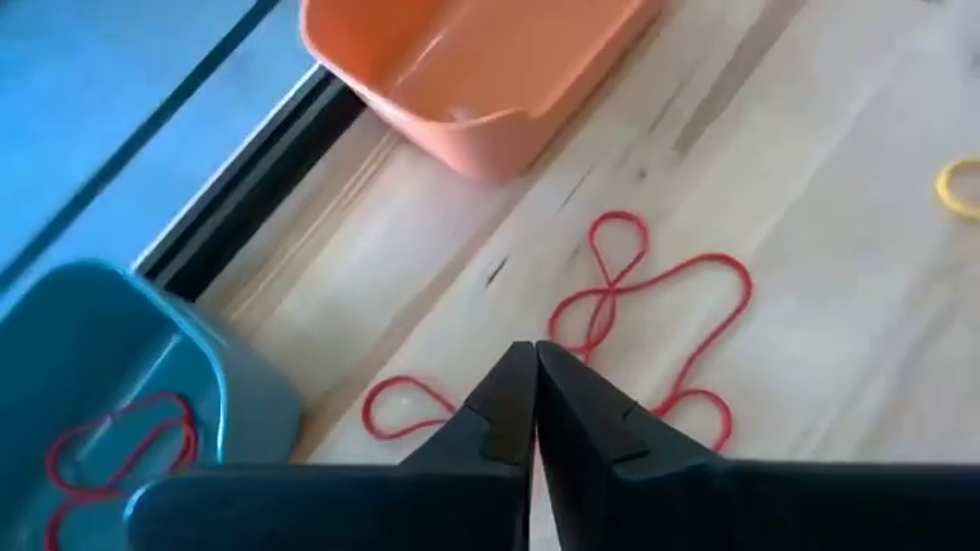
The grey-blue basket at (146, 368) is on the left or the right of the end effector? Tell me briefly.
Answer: Should be left.
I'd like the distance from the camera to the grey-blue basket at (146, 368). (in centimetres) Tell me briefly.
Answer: About 22.0 cm from the camera.
